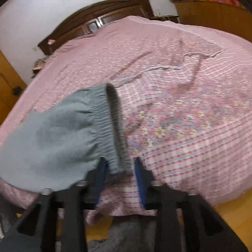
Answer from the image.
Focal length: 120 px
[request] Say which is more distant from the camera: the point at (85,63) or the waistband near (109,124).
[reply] The point at (85,63).
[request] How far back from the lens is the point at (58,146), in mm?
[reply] 172 millimetres.
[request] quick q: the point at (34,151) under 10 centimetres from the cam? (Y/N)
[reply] N.
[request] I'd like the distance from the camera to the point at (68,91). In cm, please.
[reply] 32.9 centimetres.
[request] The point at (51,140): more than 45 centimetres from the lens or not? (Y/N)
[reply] N.
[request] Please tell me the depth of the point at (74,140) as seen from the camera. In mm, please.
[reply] 168 millimetres.
